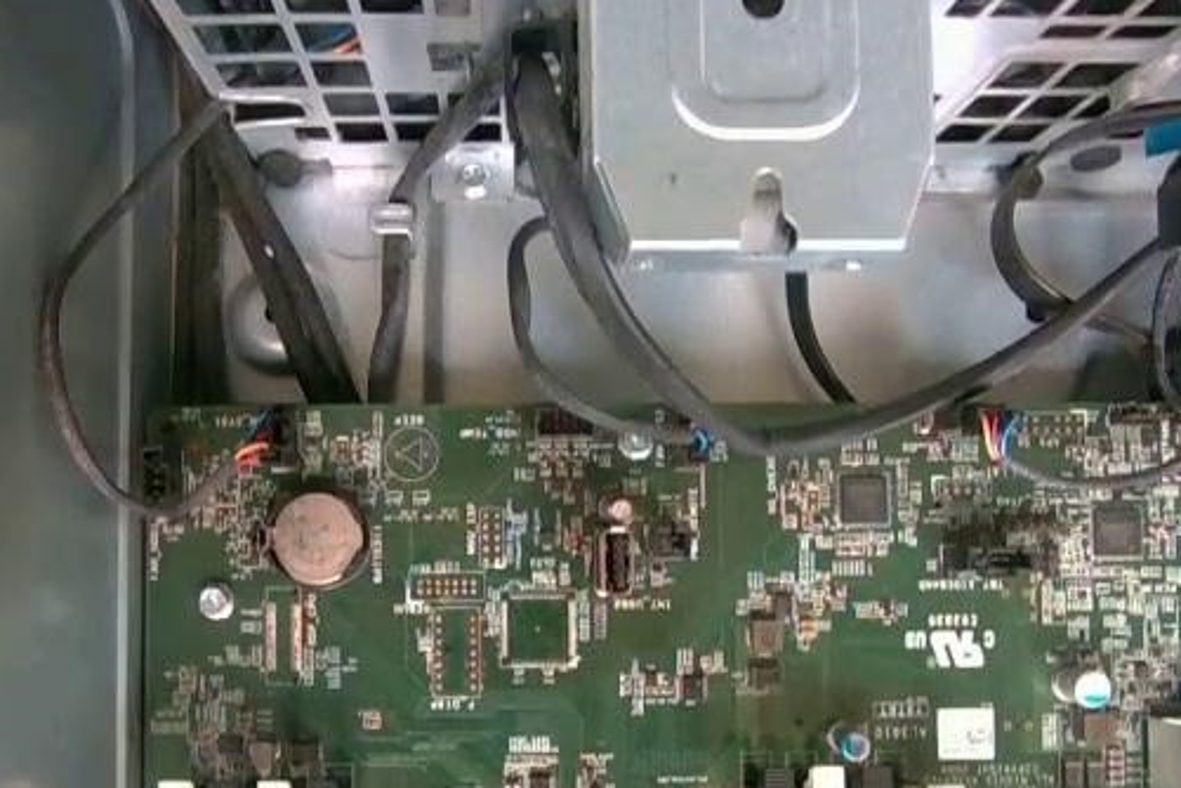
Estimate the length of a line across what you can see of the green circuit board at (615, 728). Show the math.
True size ≈ 22.4 cm
Edge pixels: (147, 720), (1142, 737)
Size in the image = √((1142 - 147)² + (737 - 720)²) = 995 px
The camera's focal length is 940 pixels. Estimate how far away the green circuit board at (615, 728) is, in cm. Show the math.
Depth = focal length · true size / size in the image = 940 · 22.4 / 995 = 21.2 cm
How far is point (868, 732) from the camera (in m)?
0.209
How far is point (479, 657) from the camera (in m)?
0.209
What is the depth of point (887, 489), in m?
0.211
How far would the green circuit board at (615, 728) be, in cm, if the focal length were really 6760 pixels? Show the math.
Depth = focal length · true size / size in the image = 6760 · 22.4 / 995 = 152.2 cm
